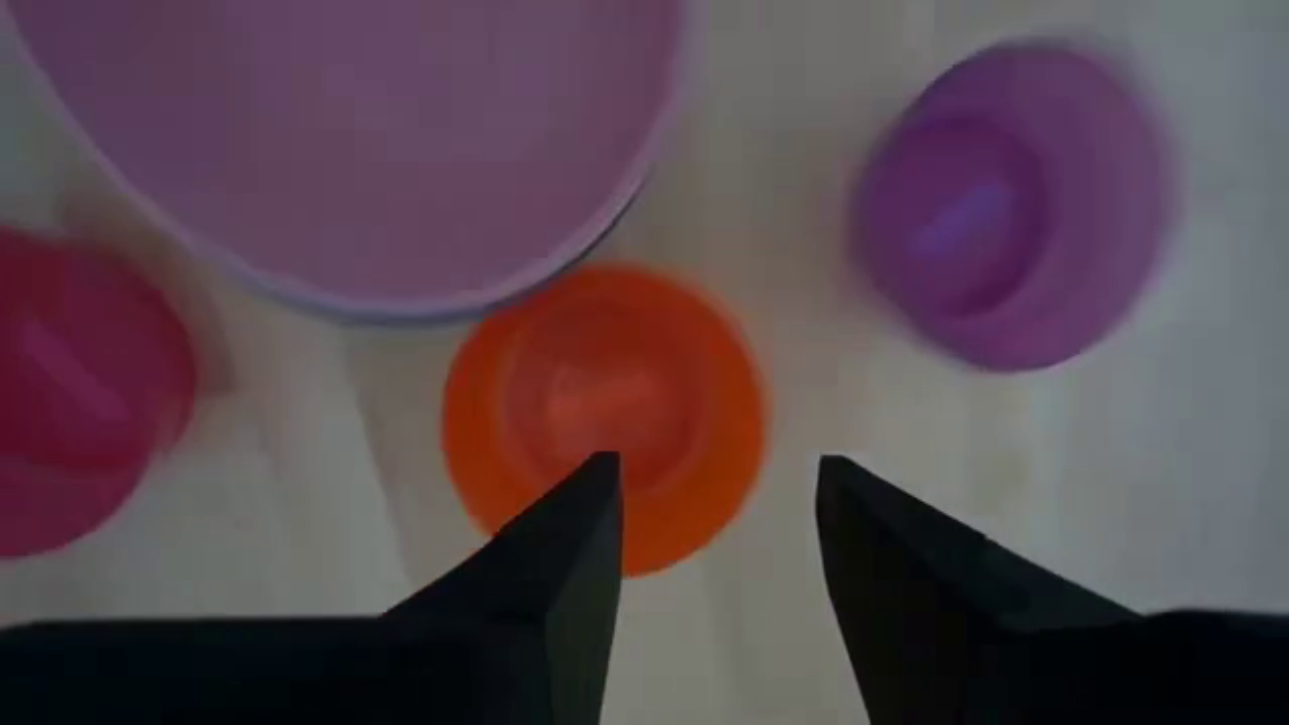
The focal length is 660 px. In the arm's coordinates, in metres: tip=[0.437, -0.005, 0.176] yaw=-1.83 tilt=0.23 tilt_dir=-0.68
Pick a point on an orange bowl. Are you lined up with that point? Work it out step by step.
Orange bowl: pixel (607, 411)
Spot straight below the gripper: (632, 350)
Gap right in the image ≈ -0.011 m
Gap up in the image ≈ -0.027 m
Image right, in the arm's axes = (cos(yaw), sin(yaw)) = (cos(-1.83), sin(-1.83)) = (-0.256, -0.967)
Image up, in the arm's axes = (-sin(yaw), cos(yaw)) = (0.967, -0.256)
Move = gap right * image right + gap up * image up = -0.011 * (-0.256, -0.967) + (-0.027) * (0.967, -0.256) = (-0.023, 0.018) m
New position = tip + move = (0.437, -0.005) + (-0.023, 0.018) = (0.414, 0.013) m
Length of the move = sqrt((-0.023)^2 + 0.018^2) = 0.029 m
Lined up (within 0.02 m)? 0.029 >= 0.02, so no
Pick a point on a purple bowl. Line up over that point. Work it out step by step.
Purple bowl: pixel (1008, 202)
Spot straight below the gripper: (632, 350)
Gap right in the image ≈ 0.160 m
Gap up in the image ≈ 0.063 m
Image right, in the arm's axes = (cos(yaw), sin(yaw)) = (cos(-1.83), sin(-1.83)) = (-0.256, -0.967)
Image up, in the arm's axes = (-sin(yaw), cos(yaw)) = (0.967, -0.256)
Move = gap right * image right + gap up * image up = 0.160 * (-0.256, -0.967) + 0.063 * (0.967, -0.256) = (0.020, -0.171) m
New position = tip + move = (0.437, -0.005) + (0.020, -0.171) = (0.457, -0.176) m
Length of the move = sqrt(0.020^2 + (-0.171)^2) = 0.172 m
Lined up to begin with (within 0.02 m)? 0.172 >= 0.02, so no
